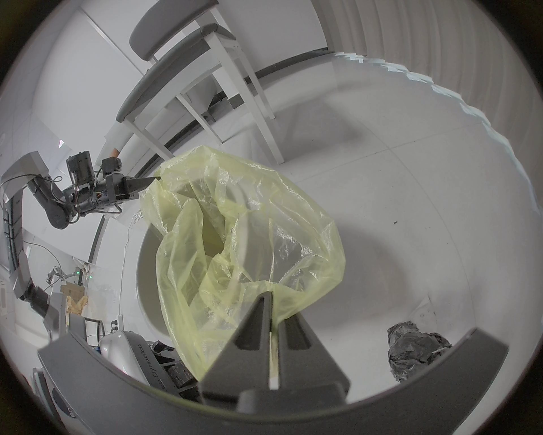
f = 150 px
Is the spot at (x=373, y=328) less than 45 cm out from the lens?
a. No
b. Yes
b. Yes
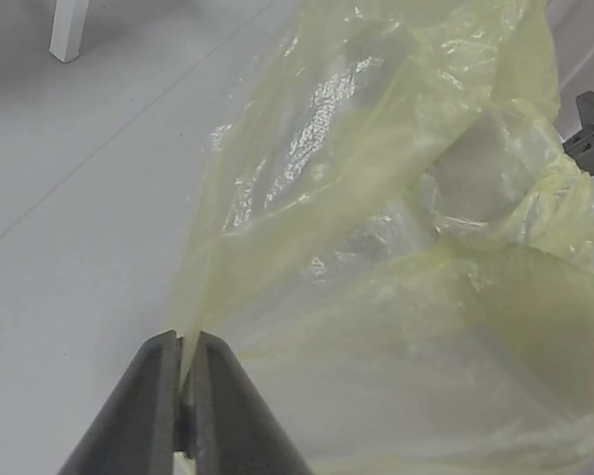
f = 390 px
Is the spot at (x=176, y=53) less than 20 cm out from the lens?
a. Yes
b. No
b. No
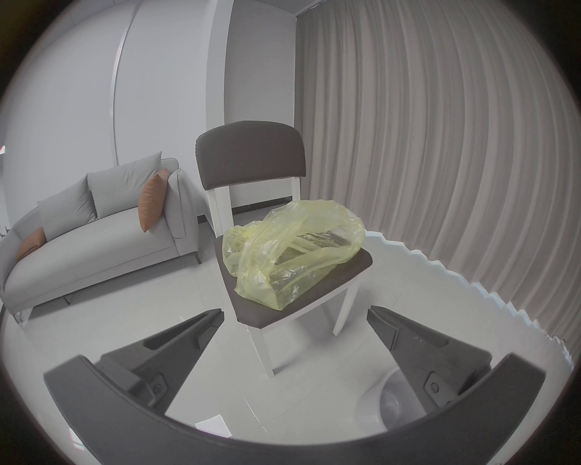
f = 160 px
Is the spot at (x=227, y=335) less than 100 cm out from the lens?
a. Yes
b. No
a. Yes
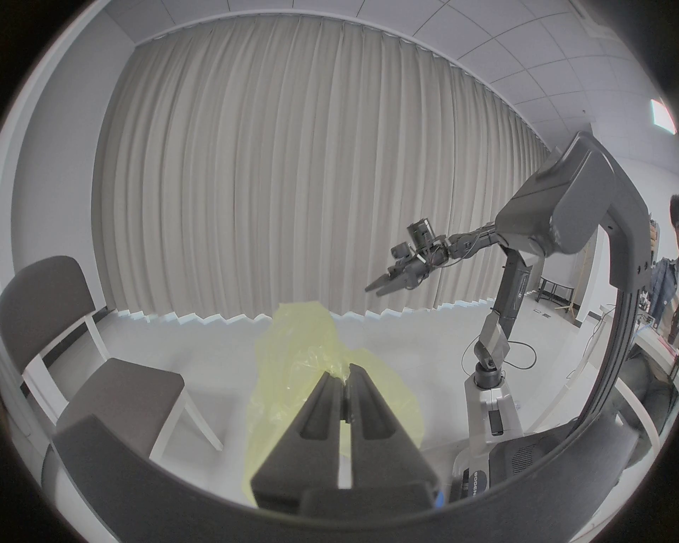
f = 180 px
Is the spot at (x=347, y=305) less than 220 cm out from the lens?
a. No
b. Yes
b. Yes
